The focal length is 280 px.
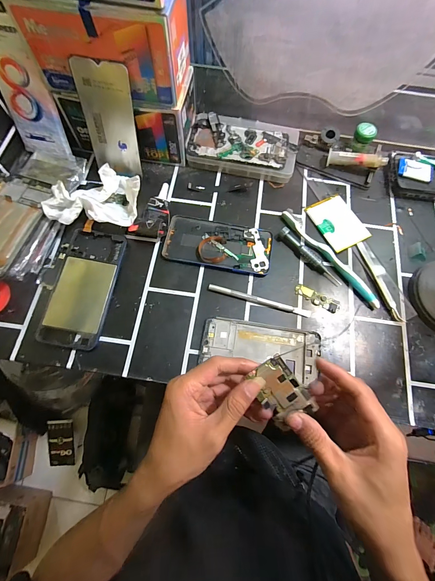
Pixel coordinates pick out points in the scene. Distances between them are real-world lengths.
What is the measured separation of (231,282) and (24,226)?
0.288m

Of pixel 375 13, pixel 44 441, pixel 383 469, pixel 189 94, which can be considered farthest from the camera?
pixel 44 441

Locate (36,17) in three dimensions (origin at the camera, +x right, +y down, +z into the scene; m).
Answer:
(-0.193, -0.292, 0.298)

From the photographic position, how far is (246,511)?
38.6 centimetres

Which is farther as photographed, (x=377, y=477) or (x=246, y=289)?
(x=246, y=289)

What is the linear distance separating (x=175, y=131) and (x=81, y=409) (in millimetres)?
992

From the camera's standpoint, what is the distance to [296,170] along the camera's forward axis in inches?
17.92

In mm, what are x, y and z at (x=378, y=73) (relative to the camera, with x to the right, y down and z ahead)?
(222, -298, 377)

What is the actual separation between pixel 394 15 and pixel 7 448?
1.306m

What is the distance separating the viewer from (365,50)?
1.169ft

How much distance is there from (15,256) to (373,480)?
1.462 feet

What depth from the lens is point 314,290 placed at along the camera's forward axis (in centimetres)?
38.1

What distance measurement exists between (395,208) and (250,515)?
19.96 inches

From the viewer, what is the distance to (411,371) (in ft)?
1.135

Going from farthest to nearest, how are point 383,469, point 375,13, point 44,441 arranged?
point 44,441 → point 375,13 → point 383,469

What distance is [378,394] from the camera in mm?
339

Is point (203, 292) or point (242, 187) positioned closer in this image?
point (203, 292)

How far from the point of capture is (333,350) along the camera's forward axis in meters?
0.354

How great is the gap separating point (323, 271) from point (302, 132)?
245 mm

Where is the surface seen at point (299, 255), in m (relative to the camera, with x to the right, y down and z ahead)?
(0.120, -0.051, 0.399)

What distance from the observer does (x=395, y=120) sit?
1.532ft

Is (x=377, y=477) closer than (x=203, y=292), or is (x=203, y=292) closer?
(x=377, y=477)

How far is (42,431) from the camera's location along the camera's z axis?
0.942m
